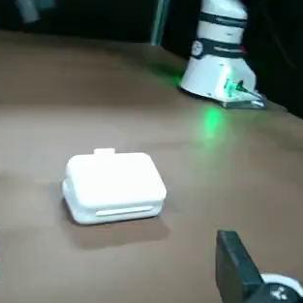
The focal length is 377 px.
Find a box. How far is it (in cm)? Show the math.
Pixel: (114, 187)
Edge pixels: (62, 191), (161, 178)
Size in the image = √((161 - 62)² + (191 - 178)²) = 100 px
Actual size ≈ 11.5 cm
Depth = focal length × actual size / size in the image = 377 × 11.5 / 100 = 43.4 cm
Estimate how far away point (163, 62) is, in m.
1.28
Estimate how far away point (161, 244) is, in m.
0.40
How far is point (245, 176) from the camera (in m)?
0.58
